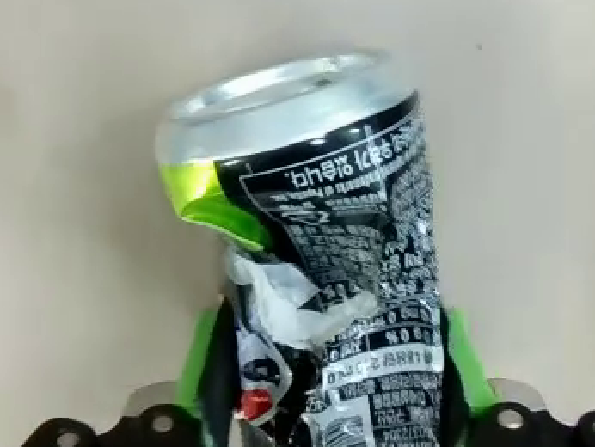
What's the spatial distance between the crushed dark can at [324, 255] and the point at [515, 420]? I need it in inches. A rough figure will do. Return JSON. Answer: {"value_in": 2}
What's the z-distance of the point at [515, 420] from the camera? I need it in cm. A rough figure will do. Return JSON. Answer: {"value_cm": 11}
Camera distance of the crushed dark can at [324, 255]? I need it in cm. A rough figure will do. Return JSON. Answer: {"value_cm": 11}
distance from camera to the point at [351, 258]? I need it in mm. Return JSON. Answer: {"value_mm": 114}
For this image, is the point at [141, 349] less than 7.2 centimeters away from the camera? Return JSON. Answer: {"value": false}
